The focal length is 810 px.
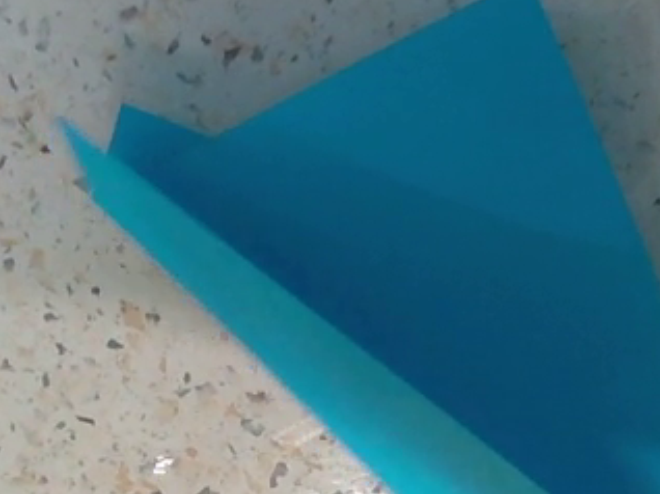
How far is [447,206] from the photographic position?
0.392 ft

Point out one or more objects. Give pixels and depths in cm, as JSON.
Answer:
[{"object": "paper plane", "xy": [474, 403], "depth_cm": 12.2}]

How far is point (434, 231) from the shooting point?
4.75 inches

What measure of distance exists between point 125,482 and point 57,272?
1.49 inches

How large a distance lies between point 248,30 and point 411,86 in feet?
0.09

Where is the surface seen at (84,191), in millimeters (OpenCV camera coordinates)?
(-39, -9, 137)

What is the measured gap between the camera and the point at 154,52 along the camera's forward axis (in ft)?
0.43

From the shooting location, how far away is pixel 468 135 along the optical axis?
0.12 m

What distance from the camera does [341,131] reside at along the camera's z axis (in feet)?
0.41

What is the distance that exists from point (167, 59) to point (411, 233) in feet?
0.15

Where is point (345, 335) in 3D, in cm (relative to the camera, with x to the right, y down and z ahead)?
(0.3, 1.4, 12.7)

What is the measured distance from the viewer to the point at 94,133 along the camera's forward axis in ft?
0.44

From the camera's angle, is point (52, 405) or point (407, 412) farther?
point (52, 405)

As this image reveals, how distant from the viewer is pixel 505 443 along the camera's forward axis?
0.12 meters

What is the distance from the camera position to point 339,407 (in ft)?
0.43

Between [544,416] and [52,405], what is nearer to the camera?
[544,416]

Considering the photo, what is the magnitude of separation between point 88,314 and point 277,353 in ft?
0.11
